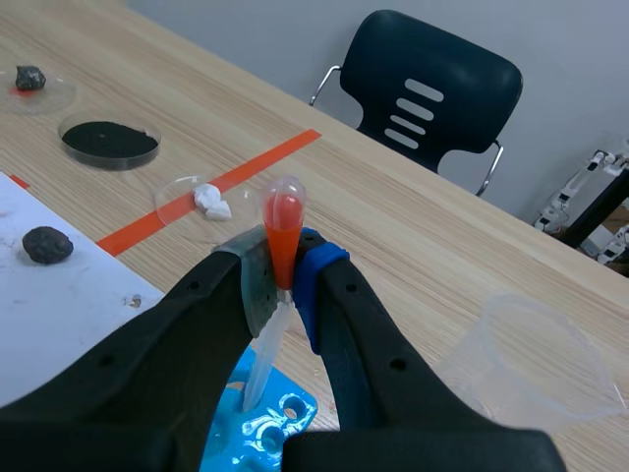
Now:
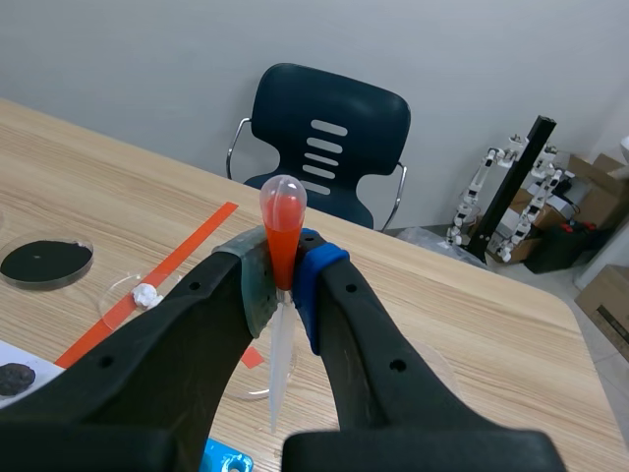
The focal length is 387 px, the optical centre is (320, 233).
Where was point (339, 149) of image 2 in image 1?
[430, 117]
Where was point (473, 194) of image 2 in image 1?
[564, 199]
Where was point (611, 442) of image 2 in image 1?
out of view
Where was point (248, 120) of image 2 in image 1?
[338, 68]
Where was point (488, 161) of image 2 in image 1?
[593, 165]
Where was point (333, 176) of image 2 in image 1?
[416, 146]
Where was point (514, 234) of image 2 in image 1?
[602, 253]
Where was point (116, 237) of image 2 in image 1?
[187, 136]
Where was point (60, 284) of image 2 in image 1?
[120, 167]
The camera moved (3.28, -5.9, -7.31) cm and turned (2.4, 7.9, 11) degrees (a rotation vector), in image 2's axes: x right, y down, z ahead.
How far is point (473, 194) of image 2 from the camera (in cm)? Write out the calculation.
Match in image 1: (564, 199)
Lens distortion: small
Corrected for the turn = (564, 199) rotated by (-2.4, -7.9, -11) degrees = (486, 179)
Disparity in y = 179 - 194 = -15 px
Pixels from centre = 179 - 233 = -54 px
Depth = (focal length × move down - pixels from centre × move ahead) / disparity = (387 × (-5.9) - (-54) × (-7.31)) / (-15) = (-2283.3 - 394.74) / (-15) = -2678.04 / (-15) = 178.5 cm
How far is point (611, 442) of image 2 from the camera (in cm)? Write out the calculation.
Match in image 1: out of view, so can't triangulate
Depth ≈ 39.7 cm
